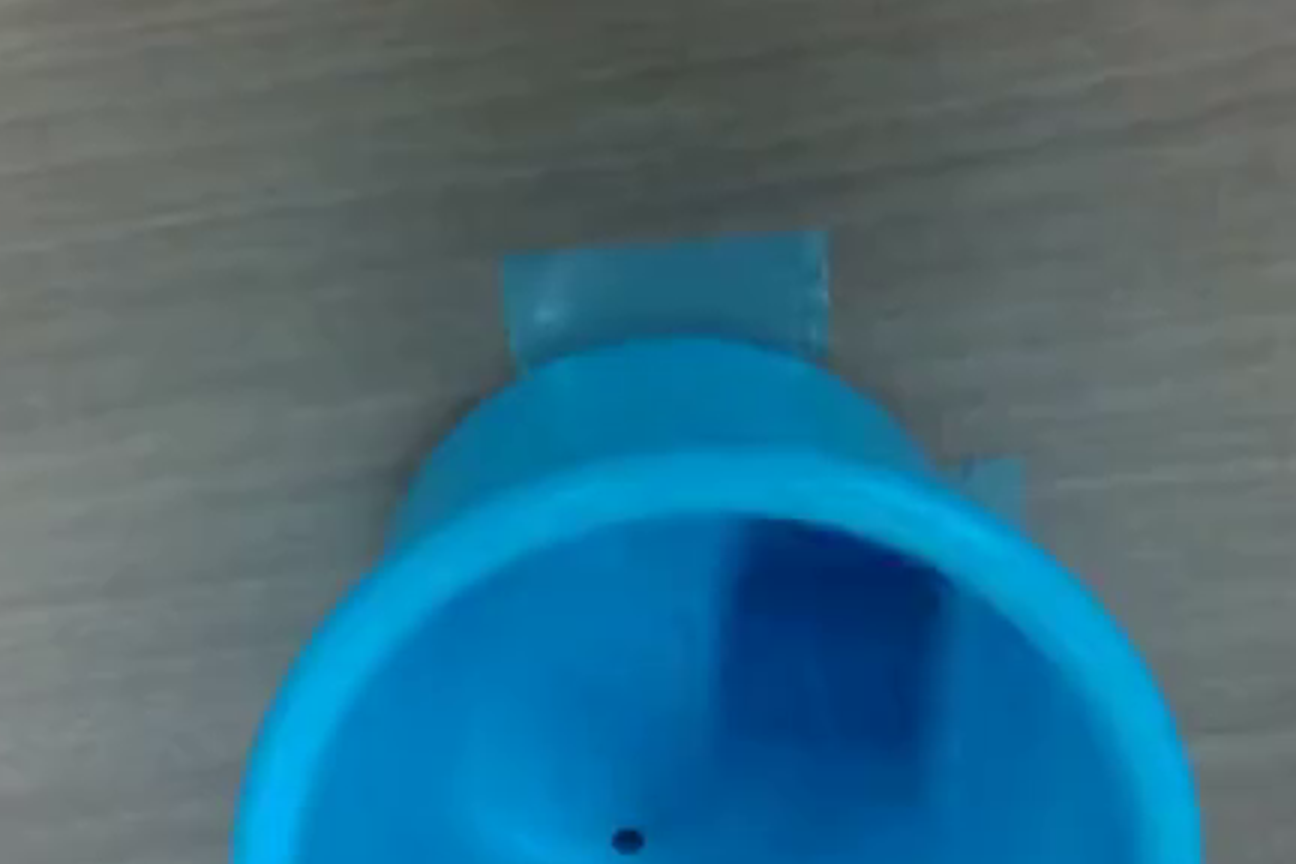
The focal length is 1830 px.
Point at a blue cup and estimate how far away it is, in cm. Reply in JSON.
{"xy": [685, 652], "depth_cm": 25.8}
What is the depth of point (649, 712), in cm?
26.0
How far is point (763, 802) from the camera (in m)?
0.262
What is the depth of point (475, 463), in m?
0.213
